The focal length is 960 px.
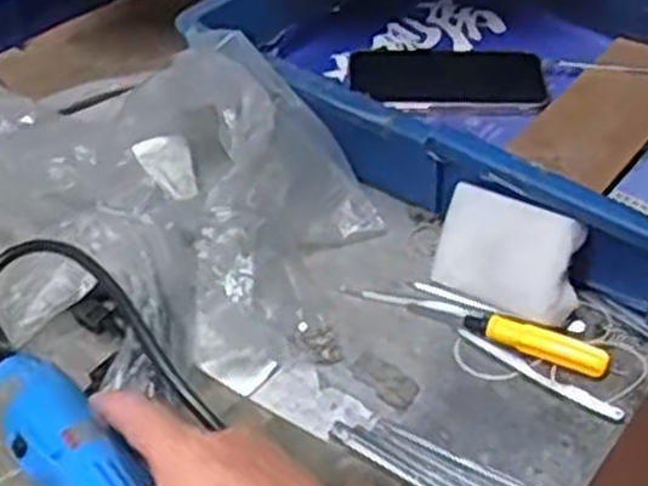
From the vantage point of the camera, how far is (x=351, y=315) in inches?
21.83

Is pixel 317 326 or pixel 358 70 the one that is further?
pixel 358 70

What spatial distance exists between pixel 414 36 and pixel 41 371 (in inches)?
15.86

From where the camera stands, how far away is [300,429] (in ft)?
1.632

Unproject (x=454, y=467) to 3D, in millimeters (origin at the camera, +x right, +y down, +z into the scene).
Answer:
(64, 110, 472)

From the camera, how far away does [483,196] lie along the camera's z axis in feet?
1.767

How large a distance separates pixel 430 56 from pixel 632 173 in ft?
0.630

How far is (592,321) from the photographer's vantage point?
0.533 meters

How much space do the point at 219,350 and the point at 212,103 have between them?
0.134 m

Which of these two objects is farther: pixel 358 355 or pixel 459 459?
pixel 358 355

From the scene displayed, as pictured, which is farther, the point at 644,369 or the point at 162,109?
the point at 162,109

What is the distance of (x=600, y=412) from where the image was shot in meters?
0.488

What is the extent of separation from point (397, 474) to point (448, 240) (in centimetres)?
14.5

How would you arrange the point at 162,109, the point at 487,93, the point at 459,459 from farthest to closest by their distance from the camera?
1. the point at 487,93
2. the point at 162,109
3. the point at 459,459

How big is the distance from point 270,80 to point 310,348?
156 millimetres

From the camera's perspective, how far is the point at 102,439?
0.448 metres

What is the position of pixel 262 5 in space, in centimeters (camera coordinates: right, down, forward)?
(-4.4, -17.2, 70.3)

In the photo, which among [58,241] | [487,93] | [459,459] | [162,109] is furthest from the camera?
[487,93]

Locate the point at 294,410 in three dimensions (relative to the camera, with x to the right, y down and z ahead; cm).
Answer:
(-1.4, 8.6, 51.2)

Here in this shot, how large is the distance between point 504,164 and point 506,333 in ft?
0.307

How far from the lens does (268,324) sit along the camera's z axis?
536 mm

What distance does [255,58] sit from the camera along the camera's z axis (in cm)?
57.2

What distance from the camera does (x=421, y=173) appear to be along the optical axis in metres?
0.575
